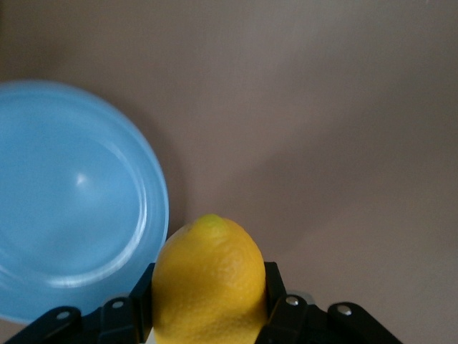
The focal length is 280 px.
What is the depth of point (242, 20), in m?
0.23
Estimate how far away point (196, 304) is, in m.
0.11
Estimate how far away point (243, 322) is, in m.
0.11
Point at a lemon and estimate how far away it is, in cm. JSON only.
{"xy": [209, 275], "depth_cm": 11.4}
